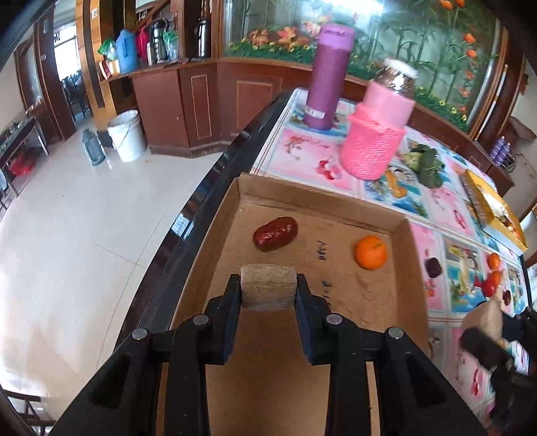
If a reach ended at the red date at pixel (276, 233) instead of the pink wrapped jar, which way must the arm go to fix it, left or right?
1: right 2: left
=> 1
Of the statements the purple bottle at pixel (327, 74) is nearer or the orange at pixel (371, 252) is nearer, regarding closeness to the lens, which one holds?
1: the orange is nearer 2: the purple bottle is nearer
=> 1
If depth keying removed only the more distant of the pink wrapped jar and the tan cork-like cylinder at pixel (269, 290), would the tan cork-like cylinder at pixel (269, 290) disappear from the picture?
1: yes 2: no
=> 2
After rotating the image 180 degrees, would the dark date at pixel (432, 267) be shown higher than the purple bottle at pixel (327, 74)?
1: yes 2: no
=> 1
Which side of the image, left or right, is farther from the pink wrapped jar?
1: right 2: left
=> 2
